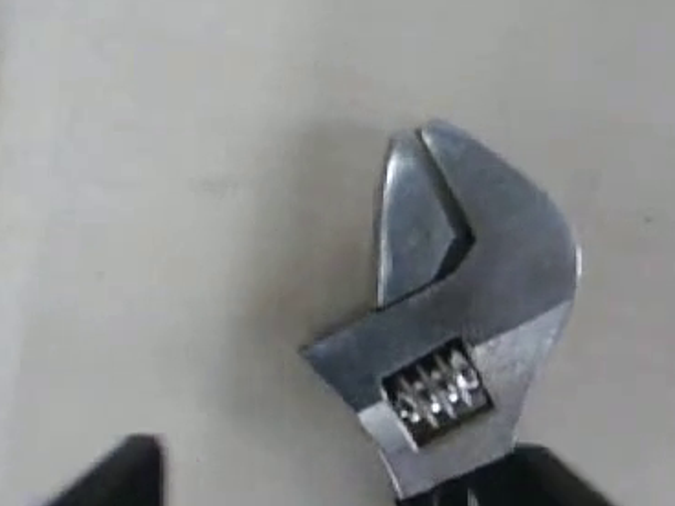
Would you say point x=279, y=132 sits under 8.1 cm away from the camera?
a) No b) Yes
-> a
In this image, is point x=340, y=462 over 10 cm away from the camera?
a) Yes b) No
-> a
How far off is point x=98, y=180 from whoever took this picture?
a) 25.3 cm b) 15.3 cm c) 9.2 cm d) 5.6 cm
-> b
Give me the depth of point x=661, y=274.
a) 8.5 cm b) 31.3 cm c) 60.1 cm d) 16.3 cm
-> d
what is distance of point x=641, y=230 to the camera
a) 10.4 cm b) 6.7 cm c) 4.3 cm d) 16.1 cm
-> d
